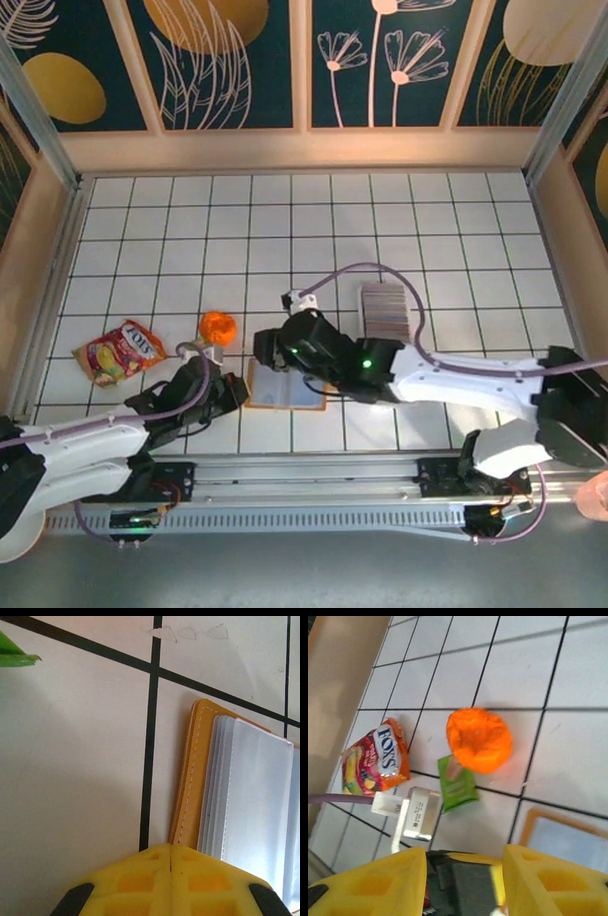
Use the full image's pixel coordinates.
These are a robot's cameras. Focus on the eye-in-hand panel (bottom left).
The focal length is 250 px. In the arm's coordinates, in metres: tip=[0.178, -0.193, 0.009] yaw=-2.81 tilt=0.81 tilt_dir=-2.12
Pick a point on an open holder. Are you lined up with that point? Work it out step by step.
Open holder: pixel (259, 816)
Where the gripper would land if lowered straight down: (162, 855)
Error right in the picture: about 0.045 m
Error up in the picture: about 0.012 m
Picture right, in the arm's axes = (cos(yaw), sin(yaw)) = (cos(-2.81), sin(-2.81)) = (-0.946, -0.326)
Picture up, in the arm's axes = (-sin(yaw), cos(yaw)) = (0.326, -0.946)
Move = error right * picture right + error up * picture up = 0.045 * (-0.946, -0.326) + 0.012 * (0.326, -0.946) = (-0.039, -0.026) m
Target = tip + move = (0.178, -0.193) + (-0.039, -0.026) = (0.139, -0.219) m
Distance to move = sqrt((-0.039)^2 + (-0.026)^2) = 0.047 m
Lined up (within 0.02 m)? 0.047 >= 0.02, so no
